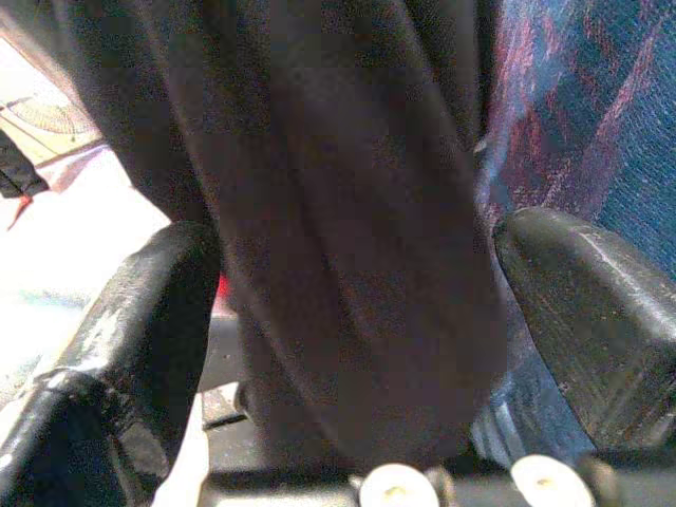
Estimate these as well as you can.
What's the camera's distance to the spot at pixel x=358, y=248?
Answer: Around 11.9 centimeters.
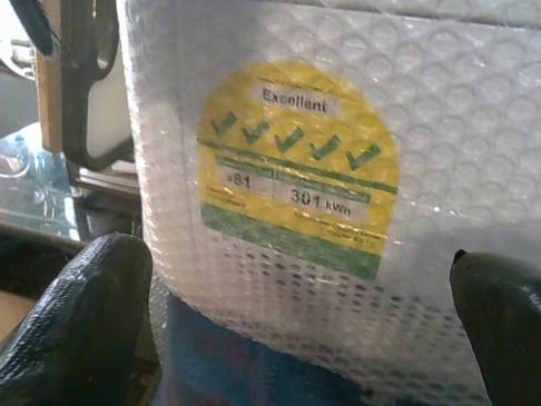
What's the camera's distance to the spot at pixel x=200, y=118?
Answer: Around 18.1 centimeters.
